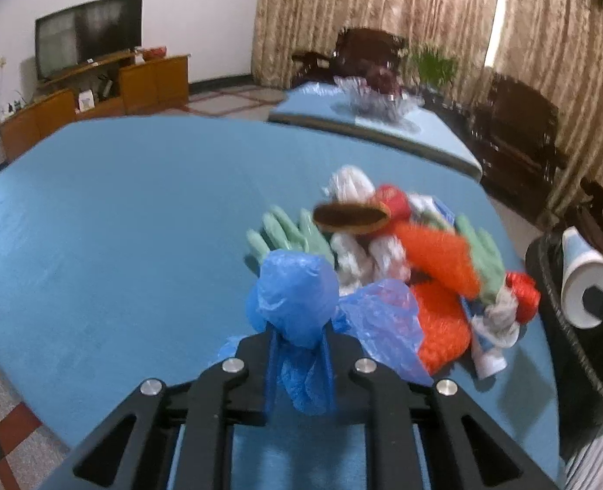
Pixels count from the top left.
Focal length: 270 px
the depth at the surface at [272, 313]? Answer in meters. 0.10 m
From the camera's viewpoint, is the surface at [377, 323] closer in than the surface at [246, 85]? Yes
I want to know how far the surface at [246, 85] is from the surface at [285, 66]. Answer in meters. 0.67 m
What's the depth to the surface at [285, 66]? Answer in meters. 3.04 m
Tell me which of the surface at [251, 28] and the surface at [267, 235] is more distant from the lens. The surface at [251, 28]
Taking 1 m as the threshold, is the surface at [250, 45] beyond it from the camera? Yes
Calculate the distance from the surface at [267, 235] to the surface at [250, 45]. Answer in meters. 4.13 m
